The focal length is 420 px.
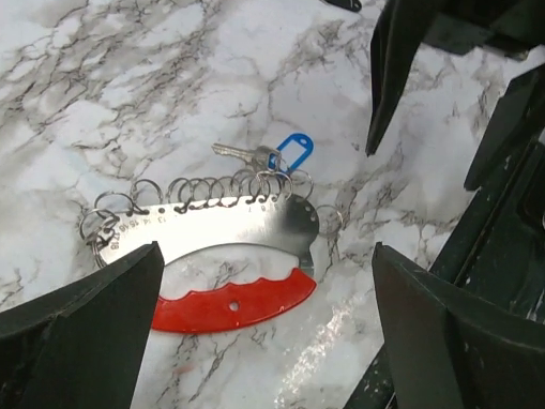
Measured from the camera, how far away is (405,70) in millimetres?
223

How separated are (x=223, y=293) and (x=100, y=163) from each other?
0.121m

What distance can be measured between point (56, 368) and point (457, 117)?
41.6 cm

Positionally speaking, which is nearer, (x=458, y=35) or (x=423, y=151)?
(x=458, y=35)

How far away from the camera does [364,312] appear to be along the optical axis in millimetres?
293

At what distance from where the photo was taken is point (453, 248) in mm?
342

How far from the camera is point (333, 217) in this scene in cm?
31.9

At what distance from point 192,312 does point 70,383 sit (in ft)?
0.564

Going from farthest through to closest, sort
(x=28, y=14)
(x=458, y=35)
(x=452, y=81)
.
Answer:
1. (x=452, y=81)
2. (x=28, y=14)
3. (x=458, y=35)

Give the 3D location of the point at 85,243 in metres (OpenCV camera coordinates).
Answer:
(-0.115, 0.024, 0.261)

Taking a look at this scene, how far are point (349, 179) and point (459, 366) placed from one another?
268 mm

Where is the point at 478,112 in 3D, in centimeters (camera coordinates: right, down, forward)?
(21.1, -9.4, 42.3)

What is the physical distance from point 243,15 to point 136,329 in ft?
1.100

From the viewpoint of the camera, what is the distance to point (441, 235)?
0.342 m

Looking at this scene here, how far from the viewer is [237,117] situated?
334mm

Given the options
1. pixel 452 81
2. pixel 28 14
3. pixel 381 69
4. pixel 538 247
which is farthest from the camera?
pixel 452 81

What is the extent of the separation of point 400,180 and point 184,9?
0.240 m

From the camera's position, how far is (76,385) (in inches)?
3.61

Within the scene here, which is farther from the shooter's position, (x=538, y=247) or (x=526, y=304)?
(x=538, y=247)

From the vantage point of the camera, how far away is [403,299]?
0.115 meters

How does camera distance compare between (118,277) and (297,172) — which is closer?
(118,277)

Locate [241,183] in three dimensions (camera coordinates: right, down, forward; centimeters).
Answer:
(-2.3, -1.5, 30.9)

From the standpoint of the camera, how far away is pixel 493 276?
34.1 centimetres
